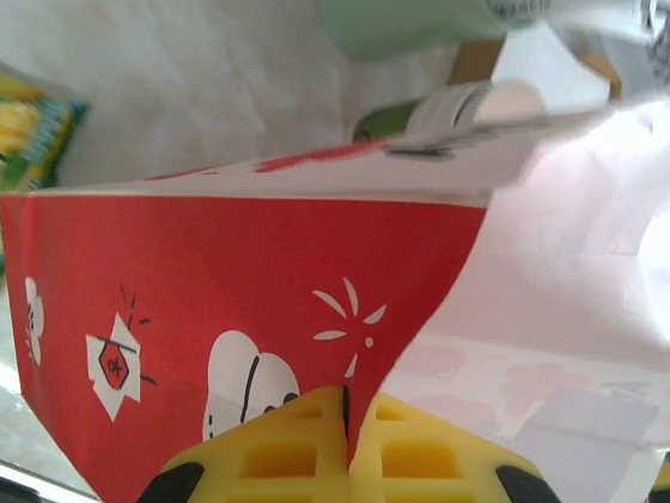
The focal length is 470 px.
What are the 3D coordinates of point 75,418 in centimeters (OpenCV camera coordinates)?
(-10.8, 7.0, 19.9)

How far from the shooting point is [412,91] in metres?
0.448

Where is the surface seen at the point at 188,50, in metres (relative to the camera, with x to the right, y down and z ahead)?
(-0.105, -0.144, 0.336)

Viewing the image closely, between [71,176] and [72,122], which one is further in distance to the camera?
[71,176]

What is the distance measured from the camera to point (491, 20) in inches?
10.89

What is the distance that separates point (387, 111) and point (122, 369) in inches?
12.61

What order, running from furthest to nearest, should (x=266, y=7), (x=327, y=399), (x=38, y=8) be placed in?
(x=266, y=7)
(x=38, y=8)
(x=327, y=399)

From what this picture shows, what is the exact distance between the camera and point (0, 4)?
0.277 metres

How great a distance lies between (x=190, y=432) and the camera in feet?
0.452

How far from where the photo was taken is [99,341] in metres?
0.176

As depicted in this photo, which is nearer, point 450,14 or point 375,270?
point 375,270

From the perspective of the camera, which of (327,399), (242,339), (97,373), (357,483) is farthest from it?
(97,373)

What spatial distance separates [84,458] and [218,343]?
0.119m

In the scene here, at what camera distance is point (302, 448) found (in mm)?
73

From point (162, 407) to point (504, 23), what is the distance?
0.919ft

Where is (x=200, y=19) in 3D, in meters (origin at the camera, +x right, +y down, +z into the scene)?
(-0.097, -0.167, 0.336)

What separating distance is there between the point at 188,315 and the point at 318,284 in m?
0.053

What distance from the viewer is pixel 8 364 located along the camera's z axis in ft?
1.031

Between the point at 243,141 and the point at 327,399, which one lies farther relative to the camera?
the point at 243,141

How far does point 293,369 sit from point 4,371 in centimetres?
30.1

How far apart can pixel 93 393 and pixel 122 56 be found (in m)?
0.233

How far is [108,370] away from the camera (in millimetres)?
174

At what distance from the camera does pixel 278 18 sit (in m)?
0.366
